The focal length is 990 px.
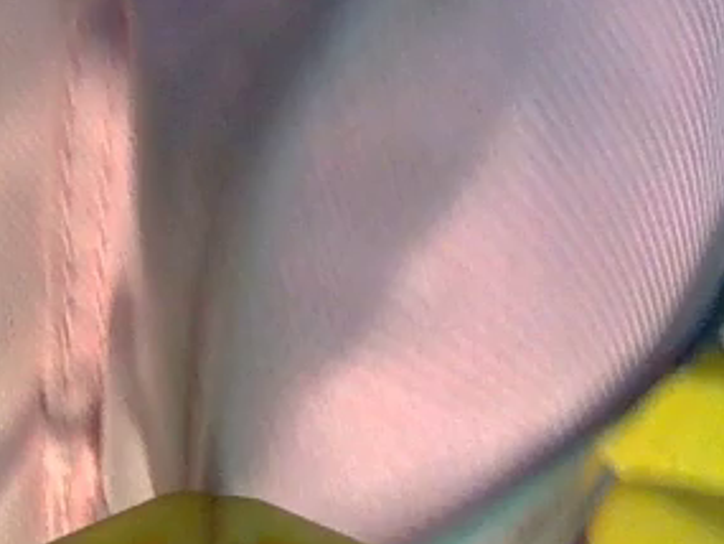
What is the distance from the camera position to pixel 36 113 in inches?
6.88

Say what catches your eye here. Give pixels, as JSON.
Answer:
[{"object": "pink fabric", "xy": [453, 90]}]

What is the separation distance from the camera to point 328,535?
8.3 cm

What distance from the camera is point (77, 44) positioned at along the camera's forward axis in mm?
175

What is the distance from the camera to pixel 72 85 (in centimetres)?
17.7

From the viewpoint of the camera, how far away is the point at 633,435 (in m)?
0.23

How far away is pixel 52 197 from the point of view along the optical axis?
0.590 feet

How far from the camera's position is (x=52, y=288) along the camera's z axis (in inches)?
7.26

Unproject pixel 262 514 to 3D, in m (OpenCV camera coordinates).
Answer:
(-0.009, 0.021, 0.086)

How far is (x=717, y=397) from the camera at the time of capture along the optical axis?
0.751 feet
